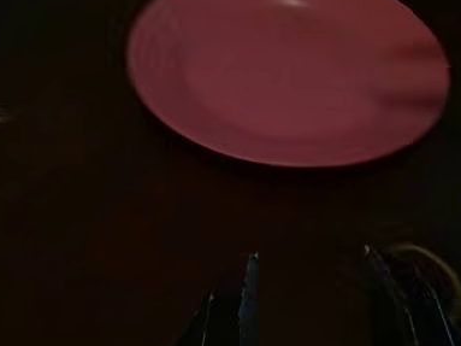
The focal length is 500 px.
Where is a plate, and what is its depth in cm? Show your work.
Location: (281, 64)
Edge pixels: (127, 44), (447, 86)
Apparent size = sqrt((447 - 127)^2 + (86 - 44)^2) = 323 px
Actual size ≈ 20.1 cm
Distance = focal length * actual size / apparent size = 500 * 20.1 / 323 = 31.1 cm
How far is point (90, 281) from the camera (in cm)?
22.7
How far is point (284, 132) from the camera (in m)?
0.294
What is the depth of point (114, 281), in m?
0.228
